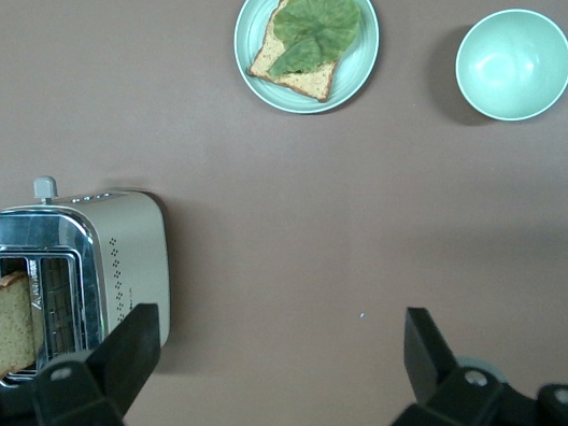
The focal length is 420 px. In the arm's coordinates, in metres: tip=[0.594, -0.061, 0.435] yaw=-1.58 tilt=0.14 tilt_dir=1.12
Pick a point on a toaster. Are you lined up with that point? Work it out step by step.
Toaster: pixel (91, 251)
Spot straight below the gripper: (342, 207)
Gap right in the image ≈ -0.269 m
Gap up in the image ≈ -0.029 m
Image right, in the arm's axes = (cos(yaw), sin(yaw)) = (cos(-1.58), sin(-1.58)) = (-0.009, -1.000)
Image up, in the arm's axes = (-sin(yaw), cos(yaw)) = (1.000, -0.009)
Move = gap right · image right + gap up · image up = -0.269 · (-0.009, -1.000) + (-0.029) · (1.000, -0.009) = (-0.027, 0.269) m
Goal = tip + move = (0.594, -0.061) + (-0.027, 0.269) = (0.567, 0.208) m
Distance to move = √((-0.027)² + 0.269²) = 0.270 m
Lined up (within 0.02 m)? 0.270 ≥ 0.02, so no
